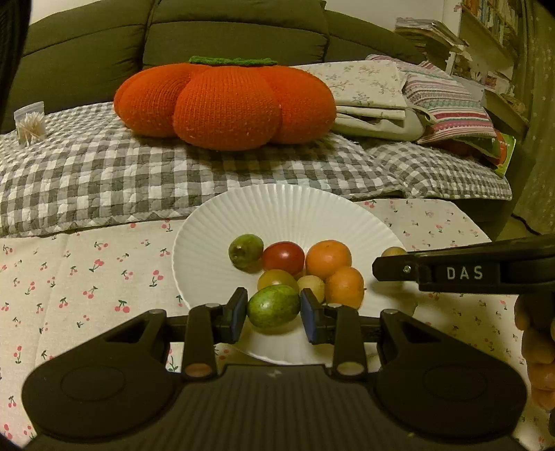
Query: Say which is more distant from the camera: the spot at (459, 219) or the spot at (263, 120).
a) the spot at (263, 120)
b) the spot at (459, 219)
Result: b
Query: Say which is more distant from the camera: the spot at (156, 179) or the spot at (358, 20).
a) the spot at (358, 20)
b) the spot at (156, 179)
Result: a
Query: Say which is more distant from the camera: the spot at (153, 65) or the spot at (260, 98).
a) the spot at (260, 98)
b) the spot at (153, 65)
Result: b
